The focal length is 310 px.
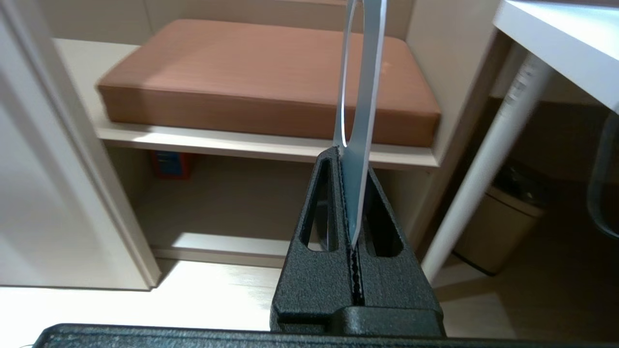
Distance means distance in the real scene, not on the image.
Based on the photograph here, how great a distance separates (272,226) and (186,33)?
0.565 metres

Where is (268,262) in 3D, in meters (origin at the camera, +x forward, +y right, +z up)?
(0.866, -0.116, -0.244)

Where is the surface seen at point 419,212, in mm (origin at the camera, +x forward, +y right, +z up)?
(698, 243, -85)

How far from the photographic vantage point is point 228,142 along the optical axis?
2.049ft

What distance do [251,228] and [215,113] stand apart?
1.293 ft

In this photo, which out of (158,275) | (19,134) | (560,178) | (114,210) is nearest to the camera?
(19,134)

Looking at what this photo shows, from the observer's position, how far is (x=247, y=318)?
780 millimetres

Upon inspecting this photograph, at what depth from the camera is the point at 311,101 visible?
1.966ft

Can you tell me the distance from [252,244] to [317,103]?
459 mm

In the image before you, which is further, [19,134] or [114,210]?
[114,210]

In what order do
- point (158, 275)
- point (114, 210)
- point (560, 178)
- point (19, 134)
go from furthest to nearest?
point (560, 178), point (158, 275), point (114, 210), point (19, 134)

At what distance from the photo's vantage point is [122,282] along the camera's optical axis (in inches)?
30.67

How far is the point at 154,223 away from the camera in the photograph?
2.925 feet

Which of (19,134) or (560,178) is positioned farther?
(560,178)

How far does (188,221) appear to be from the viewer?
0.905m

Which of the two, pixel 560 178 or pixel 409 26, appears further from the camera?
pixel 560 178

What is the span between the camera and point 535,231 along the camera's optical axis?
1069 millimetres

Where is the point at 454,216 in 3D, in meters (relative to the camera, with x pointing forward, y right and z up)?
(0.609, 0.282, -0.082)

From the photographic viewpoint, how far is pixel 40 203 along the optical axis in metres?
0.594

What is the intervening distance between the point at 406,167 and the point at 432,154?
0.067 m

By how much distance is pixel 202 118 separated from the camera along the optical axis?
0.631 m

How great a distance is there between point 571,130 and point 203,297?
1349 mm

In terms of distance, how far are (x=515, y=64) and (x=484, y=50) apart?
2.19 inches
